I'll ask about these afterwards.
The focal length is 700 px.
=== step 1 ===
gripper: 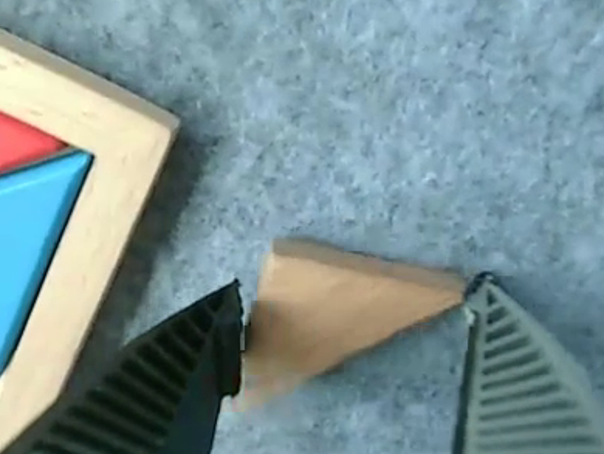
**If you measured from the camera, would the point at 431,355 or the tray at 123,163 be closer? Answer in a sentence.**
The nearer to the camera, of the point at 431,355 and the tray at 123,163, is the tray at 123,163.

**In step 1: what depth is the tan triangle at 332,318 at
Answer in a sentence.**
The tan triangle at 332,318 appears at a camera distance of 12.0 centimeters.

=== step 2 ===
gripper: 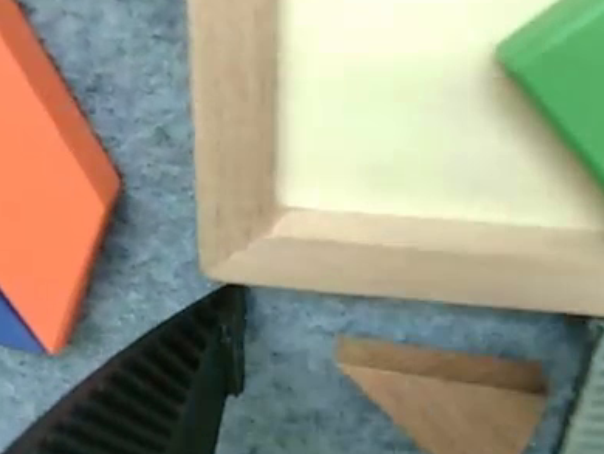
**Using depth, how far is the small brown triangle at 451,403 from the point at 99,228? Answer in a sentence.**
The real-world distance between the small brown triangle at 451,403 and the point at 99,228 is approximately 6.2 centimeters.

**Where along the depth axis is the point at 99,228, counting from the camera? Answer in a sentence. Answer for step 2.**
The z-distance from the camera to the point at 99,228 is 10.1 centimeters.

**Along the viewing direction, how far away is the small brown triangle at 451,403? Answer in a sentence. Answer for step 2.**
The distance between the lens and the small brown triangle at 451,403 is 11.6 centimeters.

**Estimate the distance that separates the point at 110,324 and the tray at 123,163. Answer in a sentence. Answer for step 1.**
The distance of the point at 110,324 from the tray at 123,163 is about 3.5 centimeters.

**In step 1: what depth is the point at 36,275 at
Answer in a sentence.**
The photo places the point at 36,275 at a depth of 11.4 centimeters.

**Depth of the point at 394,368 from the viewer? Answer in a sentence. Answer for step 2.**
The point at 394,368 lies at roughly 11.4 centimeters from the camera.

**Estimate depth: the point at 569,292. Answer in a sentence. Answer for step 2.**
The distance between the lens and the point at 569,292 is 10.0 centimeters.

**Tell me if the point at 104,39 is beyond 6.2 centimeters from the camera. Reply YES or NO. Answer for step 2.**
YES

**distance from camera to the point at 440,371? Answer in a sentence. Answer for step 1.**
The point at 440,371 lies at roughly 13.0 centimeters from the camera.

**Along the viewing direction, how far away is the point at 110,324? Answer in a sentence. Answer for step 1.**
Seen from the camera, the point at 110,324 lies at a depth of 12.8 centimeters.

